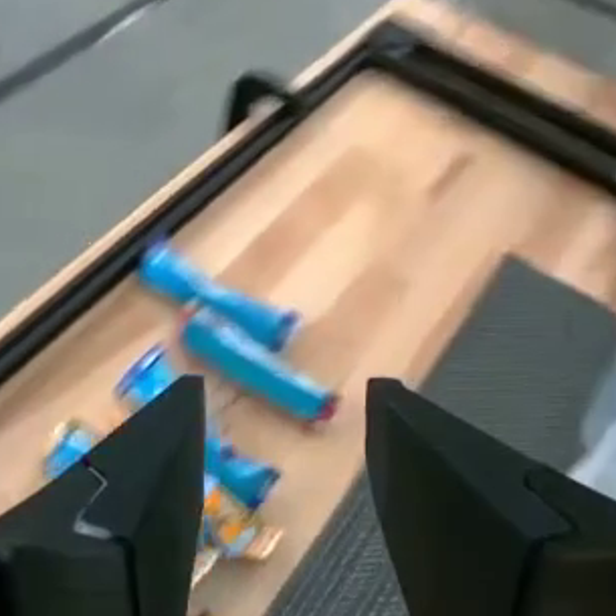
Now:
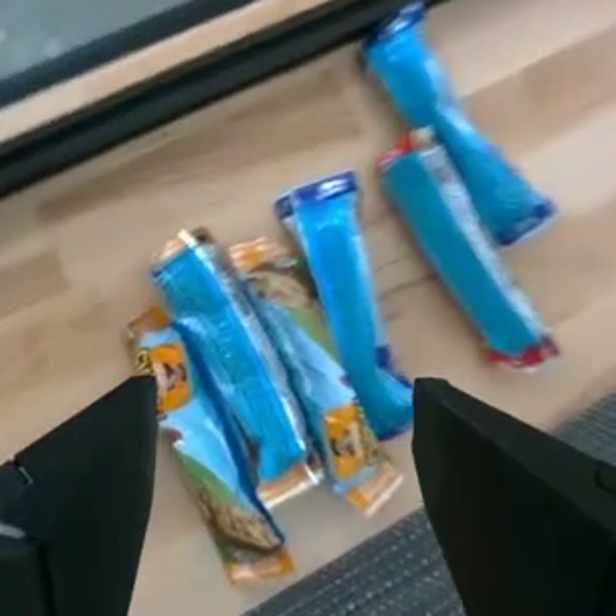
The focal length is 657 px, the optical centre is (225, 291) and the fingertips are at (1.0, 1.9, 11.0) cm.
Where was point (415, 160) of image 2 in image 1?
[194, 321]
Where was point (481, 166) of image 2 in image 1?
[241, 308]
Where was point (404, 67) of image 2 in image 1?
[166, 272]
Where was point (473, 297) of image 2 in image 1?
[273, 391]
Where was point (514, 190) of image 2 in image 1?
[267, 314]
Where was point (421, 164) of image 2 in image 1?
[199, 322]
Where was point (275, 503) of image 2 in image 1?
[197, 580]
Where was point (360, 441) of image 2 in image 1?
[232, 512]
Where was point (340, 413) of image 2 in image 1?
[210, 496]
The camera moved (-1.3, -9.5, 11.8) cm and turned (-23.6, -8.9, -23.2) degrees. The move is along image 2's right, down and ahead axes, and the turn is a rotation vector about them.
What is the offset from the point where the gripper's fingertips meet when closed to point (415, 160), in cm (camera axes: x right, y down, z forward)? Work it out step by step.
In image 1: (194, 321)
Lens distortion: small
With the camera's turn undone = (194, 321) rotated by (23.6, 8.9, 23.2) degrees = (344, 51)
Parallax in y = 51 - 160 = -109 px
Pixels from centre = 51 - 291 = -240 px
Depth = (focal length × move down - pixels from centre × move ahead) / parallax = (657 × (-9.5) - (-240) × 11.8) / (-109) = (-6241.5 - (-2832)) / (-109) = -3409.5 / (-109) = 31.3 cm
Right of the camera = (x - centre x) × depth / focal length = (415 - 225) × 31.3 / 657 = 9.1 cm
Down from the camera = (y - centre y) × depth / focal length = (160 - 291) × 31.3 / 657 = -6.2 cm
Offset = (right, down, depth) - fingertips = (9.1, -6.2, 31.3) - (1.0, 1.9, 11.0) = (8.1, -8.1, 20.3) cm
Between the fingers? no
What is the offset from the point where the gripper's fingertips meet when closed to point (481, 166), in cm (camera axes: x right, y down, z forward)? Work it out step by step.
In image 1: (241, 308)
Lens distortion: small
With the camera's turn undone = (241, 308) rotated by (23.6, 8.9, 23.2) degrees = (397, 57)
Parallax in y = 57 - 166 = -109 px
Pixels from centre = 57 - 291 = -234 px
Depth = (focal length × move down - pixels from centre × move ahead) / parallax = (657 × (-9.5) - (-234) × 11.8) / (-109) = (-6241.5 - (-2761.2)) / (-109) = -3480.3 / (-109) = 31.9 cm
Right of the camera = (x - centre x) × depth / focal length = (481 - 225) × 31.9 / 657 = 12.4 cm
Down from the camera = (y - centre y) × depth / focal length = (166 - 291) × 31.9 / 657 = -6.1 cm
Offset = (right, down, depth) - fingertips = (12.4, -6.1, 31.9) - (1.0, 1.9, 11.0) = (11.4, -8.0, 20.9) cm
Between the fingers? no
